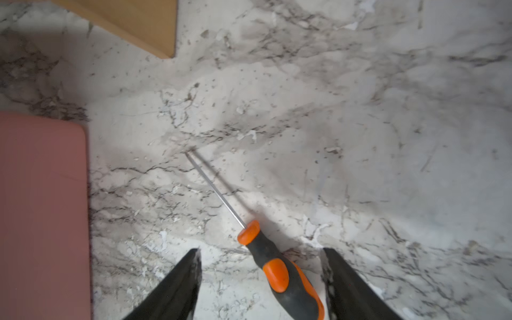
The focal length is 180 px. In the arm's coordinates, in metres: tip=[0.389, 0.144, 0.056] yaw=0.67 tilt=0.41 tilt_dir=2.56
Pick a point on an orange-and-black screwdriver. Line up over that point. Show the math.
Orange-and-black screwdriver: at (296, 295)
Spot straight below the gripper: (265, 223)
Offset right in the image ≈ 0.022 m
Offset up in the image ≈ -0.034 m
Image right, in the arm's axes = (cos(yaw), sin(yaw)) = (cos(0.67), sin(0.67)) = (0.784, 0.621)
Image up, in the arm's axes = (-sin(yaw), cos(yaw)) = (-0.621, 0.784)
Move = offset right × image right + offset up × image up = 0.022 × (0.784, 0.621) + (-0.034) × (-0.621, 0.784) = (0.038, -0.013) m
Goal = tip + move = (0.389, 0.144) + (0.038, -0.013) = (0.427, 0.131) m
Length of the move = √(0.038² + (-0.013)²) = 0.040 m
Lined up before the move (within 0.02 m)? 0.040 ≥ 0.02, so no
